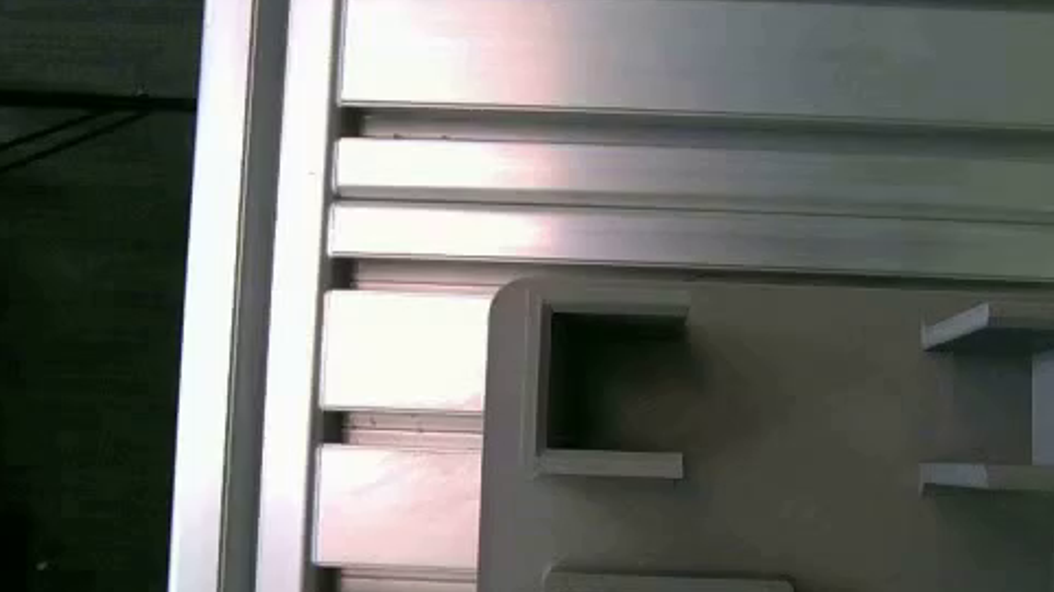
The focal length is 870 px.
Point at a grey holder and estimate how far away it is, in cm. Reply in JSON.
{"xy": [1050, 374], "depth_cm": 20.4}
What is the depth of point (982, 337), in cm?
19.0
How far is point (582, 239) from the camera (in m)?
0.22
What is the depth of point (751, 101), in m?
0.22
